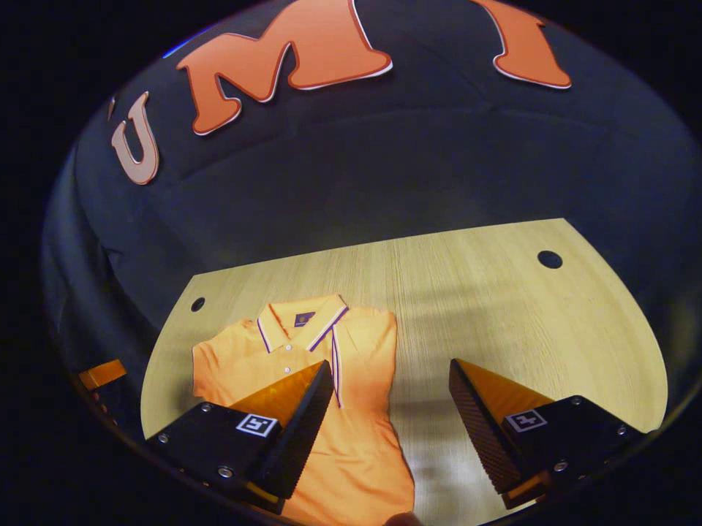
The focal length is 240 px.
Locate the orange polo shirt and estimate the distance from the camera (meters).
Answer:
(294, 364), 0.314 meters

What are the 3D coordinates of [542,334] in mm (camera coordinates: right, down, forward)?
(260, 113, 229)

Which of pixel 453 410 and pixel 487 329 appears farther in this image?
pixel 487 329

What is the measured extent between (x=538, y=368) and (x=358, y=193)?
41.9cm

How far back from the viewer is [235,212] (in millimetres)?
453

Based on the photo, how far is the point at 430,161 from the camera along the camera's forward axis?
0.328 metres

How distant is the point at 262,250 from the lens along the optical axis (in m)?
0.549

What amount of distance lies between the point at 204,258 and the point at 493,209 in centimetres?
75.5

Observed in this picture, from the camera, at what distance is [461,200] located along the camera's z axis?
0.388 m

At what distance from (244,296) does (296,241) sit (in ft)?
0.606

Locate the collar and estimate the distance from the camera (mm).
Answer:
(301, 321), 383 mm

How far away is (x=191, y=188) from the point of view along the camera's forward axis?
1.296 feet

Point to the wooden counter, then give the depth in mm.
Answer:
(499, 307), 294 mm

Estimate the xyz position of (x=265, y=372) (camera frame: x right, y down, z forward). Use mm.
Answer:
(-139, 189, 314)

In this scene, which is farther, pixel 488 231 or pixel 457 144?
pixel 488 231

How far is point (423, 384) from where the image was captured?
0.800 feet

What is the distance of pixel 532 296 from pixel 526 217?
0.741 ft

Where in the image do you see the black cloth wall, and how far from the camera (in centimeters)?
(389, 168), 35.0 centimeters

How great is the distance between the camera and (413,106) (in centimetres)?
25.3

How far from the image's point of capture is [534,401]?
6.4 centimetres

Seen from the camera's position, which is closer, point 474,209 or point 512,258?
point 512,258
